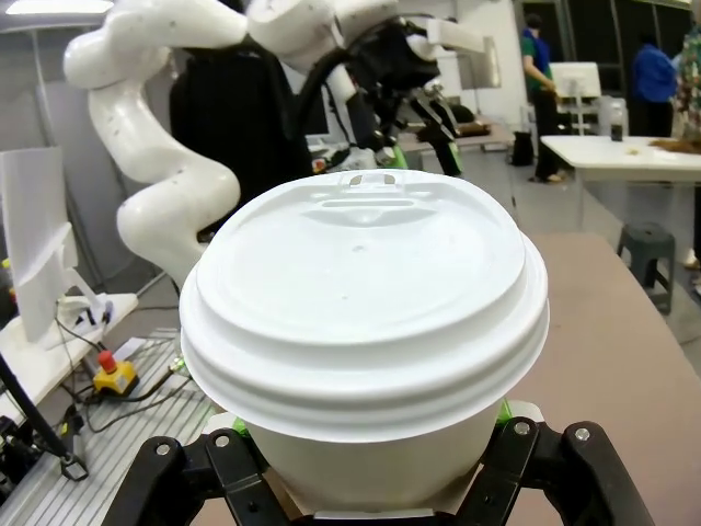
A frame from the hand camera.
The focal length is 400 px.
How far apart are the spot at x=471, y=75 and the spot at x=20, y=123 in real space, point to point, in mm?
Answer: 5681 millimetres
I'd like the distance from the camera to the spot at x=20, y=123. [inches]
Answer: 84 inches
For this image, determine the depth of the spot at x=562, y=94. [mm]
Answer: 3877 millimetres
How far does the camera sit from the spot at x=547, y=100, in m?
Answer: 3.67 metres
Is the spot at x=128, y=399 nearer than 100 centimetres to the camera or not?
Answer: Yes
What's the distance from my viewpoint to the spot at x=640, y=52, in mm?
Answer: 2862 millimetres
